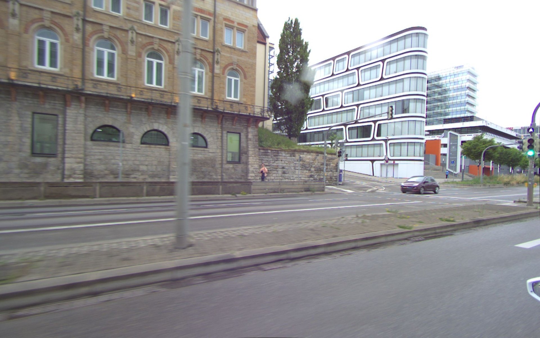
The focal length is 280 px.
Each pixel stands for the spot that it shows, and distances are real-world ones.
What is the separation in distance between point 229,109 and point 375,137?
123 ft

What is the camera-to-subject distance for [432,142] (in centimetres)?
7488

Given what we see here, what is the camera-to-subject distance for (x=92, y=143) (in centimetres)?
1675

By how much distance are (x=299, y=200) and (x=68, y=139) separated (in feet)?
44.7

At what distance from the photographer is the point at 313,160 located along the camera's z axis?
84.9 ft

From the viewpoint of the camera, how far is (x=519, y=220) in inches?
365

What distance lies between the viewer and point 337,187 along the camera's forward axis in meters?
23.8

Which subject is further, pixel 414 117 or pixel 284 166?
pixel 414 117

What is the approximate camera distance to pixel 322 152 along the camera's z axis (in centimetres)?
2642

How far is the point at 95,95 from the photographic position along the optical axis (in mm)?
16336

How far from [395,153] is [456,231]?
44626mm

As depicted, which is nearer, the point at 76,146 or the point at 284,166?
the point at 76,146

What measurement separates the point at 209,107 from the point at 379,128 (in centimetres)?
3905

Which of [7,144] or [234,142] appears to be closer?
[7,144]

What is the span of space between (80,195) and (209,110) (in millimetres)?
9726

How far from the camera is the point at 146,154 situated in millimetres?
18291

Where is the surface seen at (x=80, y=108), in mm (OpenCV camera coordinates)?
(-11331, -3581, 16396)

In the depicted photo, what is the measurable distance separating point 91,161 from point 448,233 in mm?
18364

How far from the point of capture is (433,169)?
5785 cm

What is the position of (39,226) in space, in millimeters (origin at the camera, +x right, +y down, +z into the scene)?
(-6217, 1411, 7404)

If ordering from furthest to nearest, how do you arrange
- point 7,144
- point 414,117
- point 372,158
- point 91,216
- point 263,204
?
point 372,158 → point 414,117 → point 7,144 → point 263,204 → point 91,216

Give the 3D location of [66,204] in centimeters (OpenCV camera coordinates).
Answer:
(-943, 147, 1272)

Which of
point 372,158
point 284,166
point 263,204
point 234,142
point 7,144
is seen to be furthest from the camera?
point 372,158
